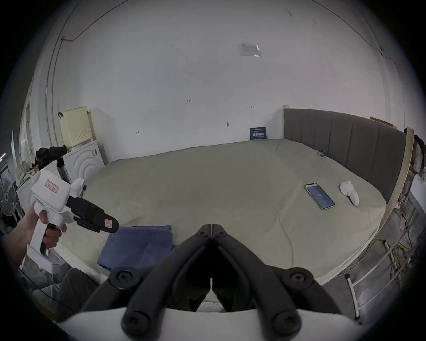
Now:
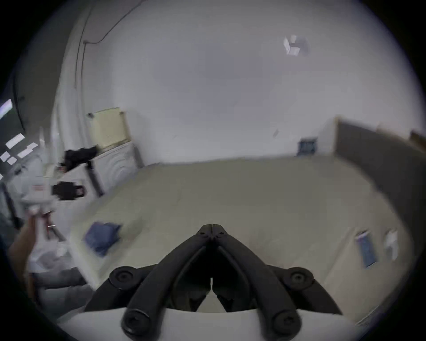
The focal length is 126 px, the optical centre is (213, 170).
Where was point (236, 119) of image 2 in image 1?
[192, 112]
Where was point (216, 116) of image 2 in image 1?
[174, 111]
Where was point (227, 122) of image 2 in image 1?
[184, 115]
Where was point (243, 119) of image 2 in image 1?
[198, 112]
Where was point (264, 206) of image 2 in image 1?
[214, 175]
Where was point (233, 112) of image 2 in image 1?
[189, 107]
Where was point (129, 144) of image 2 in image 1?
[94, 142]
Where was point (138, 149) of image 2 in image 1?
[102, 146]
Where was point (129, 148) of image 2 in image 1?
[95, 146]
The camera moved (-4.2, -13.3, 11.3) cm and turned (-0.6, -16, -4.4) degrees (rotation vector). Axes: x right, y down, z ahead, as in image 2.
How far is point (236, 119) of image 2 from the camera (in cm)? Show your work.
Match in image 1: (192, 112)
Lens distortion: too large to triangulate
Depth by eye ≈ 102.1 cm
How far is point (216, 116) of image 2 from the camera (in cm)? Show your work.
Match in image 1: (174, 111)
Lens distortion: too large to triangulate
Depth by eye ≈ 105.6 cm
